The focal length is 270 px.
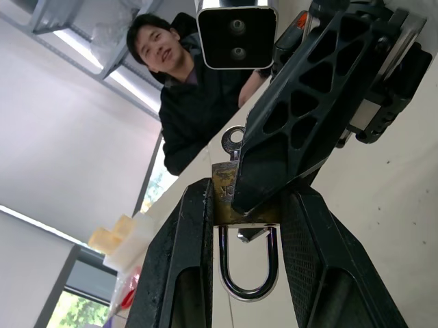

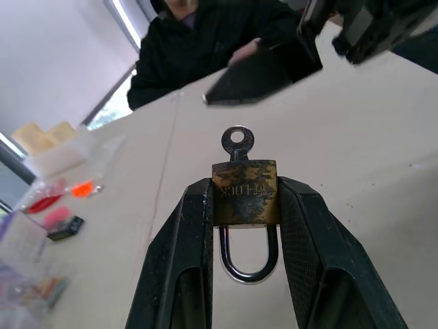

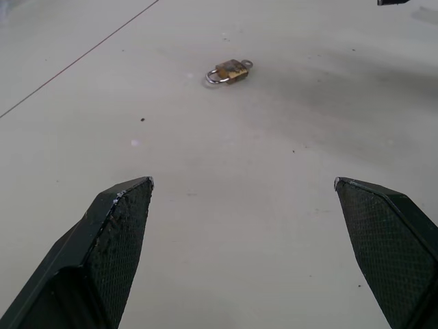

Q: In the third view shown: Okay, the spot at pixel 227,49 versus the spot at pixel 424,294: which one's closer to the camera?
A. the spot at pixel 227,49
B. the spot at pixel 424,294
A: B.
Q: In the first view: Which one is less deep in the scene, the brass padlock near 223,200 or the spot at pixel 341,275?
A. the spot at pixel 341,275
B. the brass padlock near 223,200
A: A.
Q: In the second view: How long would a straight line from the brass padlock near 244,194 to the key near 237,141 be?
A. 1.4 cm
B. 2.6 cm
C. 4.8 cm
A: B.
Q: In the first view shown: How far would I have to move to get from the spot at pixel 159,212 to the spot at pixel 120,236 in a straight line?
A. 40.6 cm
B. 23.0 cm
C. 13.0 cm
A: C.
